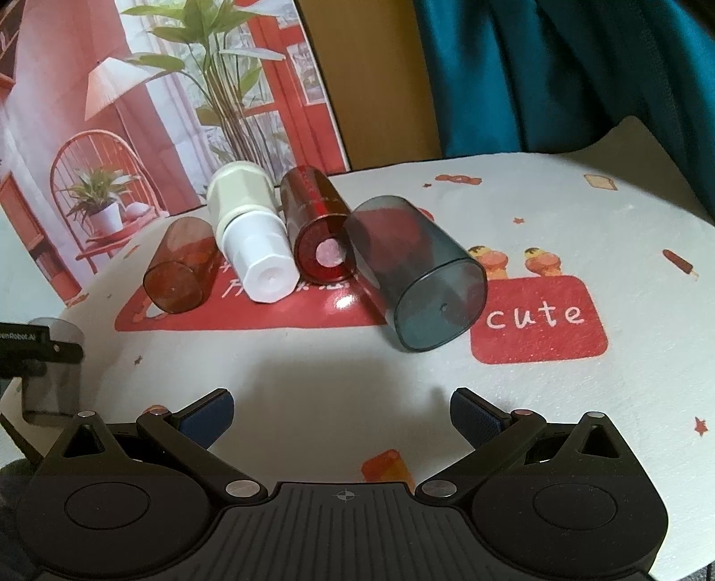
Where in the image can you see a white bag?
not in the image
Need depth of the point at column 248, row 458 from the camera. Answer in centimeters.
18.2
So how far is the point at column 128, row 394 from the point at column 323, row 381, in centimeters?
19.0
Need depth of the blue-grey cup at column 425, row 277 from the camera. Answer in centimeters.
16.7
